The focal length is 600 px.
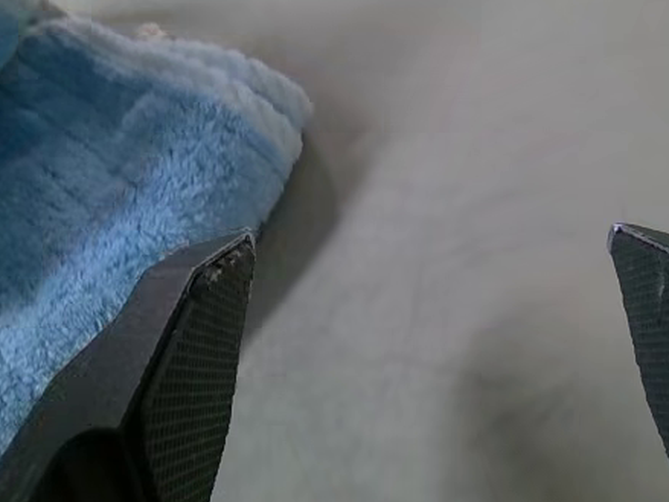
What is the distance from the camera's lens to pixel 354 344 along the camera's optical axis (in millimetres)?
149

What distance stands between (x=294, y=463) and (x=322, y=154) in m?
0.09

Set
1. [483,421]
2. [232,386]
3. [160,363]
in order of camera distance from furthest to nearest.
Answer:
[483,421] > [232,386] > [160,363]

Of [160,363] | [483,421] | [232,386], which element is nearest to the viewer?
[160,363]

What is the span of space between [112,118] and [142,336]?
111 mm

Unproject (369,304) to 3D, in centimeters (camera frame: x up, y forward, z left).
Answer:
(-1.3, 15.3, -0.9)

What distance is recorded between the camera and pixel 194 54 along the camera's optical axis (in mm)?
159

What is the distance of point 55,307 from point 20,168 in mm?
52

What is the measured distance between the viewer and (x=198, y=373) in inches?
2.97

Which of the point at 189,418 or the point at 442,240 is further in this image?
the point at 442,240

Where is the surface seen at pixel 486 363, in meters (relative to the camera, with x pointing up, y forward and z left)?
(-0.025, 0.133, -0.034)

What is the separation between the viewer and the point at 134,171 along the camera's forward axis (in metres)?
0.15

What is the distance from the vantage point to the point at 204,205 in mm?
140

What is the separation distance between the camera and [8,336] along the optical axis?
14.0 centimetres

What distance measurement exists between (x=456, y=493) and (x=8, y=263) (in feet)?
0.39

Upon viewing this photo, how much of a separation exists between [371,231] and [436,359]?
0.137 feet

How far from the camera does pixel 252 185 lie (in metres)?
0.15

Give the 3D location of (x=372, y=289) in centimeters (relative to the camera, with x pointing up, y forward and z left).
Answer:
(-1.0, 15.5, -1.0)

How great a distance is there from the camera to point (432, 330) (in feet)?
0.47

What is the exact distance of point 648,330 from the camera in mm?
88

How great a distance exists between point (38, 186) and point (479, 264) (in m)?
0.12

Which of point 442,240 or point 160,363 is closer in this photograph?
point 160,363
